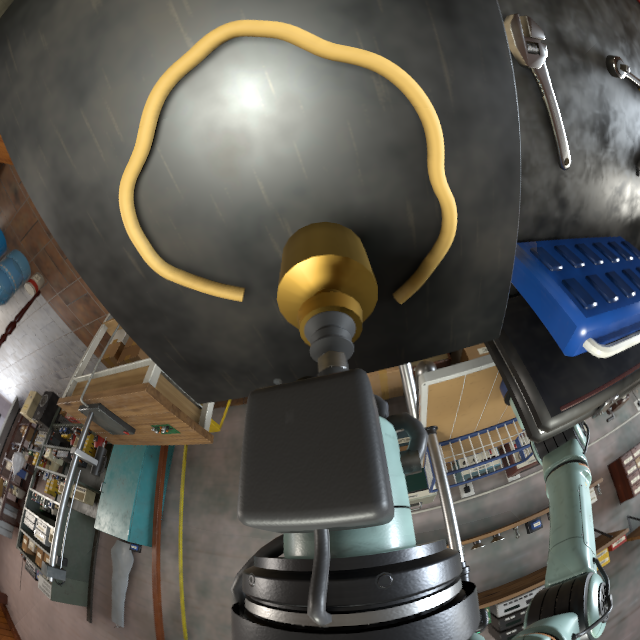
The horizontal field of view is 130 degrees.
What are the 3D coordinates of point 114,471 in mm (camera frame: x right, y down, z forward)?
(-1691, 1247, 1647)

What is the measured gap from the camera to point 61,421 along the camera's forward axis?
8.459ft

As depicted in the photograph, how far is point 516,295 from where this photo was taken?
0.381 metres

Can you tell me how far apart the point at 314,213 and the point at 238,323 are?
108 millimetres

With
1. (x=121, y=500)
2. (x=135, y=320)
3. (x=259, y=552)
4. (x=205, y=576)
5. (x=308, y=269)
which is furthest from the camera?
(x=121, y=500)

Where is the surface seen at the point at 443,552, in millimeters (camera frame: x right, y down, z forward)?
(31, 58, 49)

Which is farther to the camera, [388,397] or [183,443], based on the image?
[388,397]

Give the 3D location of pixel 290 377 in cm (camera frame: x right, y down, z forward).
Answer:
(-2.9, 5.6, 27.0)

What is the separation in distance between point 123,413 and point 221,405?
1.376 m

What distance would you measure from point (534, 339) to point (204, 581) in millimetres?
2232

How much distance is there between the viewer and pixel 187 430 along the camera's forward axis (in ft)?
3.425

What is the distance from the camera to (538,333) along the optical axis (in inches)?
12.30

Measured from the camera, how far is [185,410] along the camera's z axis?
1.122m

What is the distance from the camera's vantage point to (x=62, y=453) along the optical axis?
182.2cm

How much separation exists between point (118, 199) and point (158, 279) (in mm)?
68

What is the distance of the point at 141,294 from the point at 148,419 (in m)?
1.082

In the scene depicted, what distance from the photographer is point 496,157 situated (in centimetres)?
13.2

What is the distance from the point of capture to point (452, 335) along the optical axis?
24.1 centimetres

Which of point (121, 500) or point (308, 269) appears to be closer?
point (308, 269)

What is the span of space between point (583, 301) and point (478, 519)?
1609 millimetres

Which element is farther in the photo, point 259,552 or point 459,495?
point 459,495

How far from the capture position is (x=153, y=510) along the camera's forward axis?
1556 millimetres

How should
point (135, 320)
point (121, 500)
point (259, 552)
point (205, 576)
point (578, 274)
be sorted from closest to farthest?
point (259, 552) → point (135, 320) → point (578, 274) → point (205, 576) → point (121, 500)
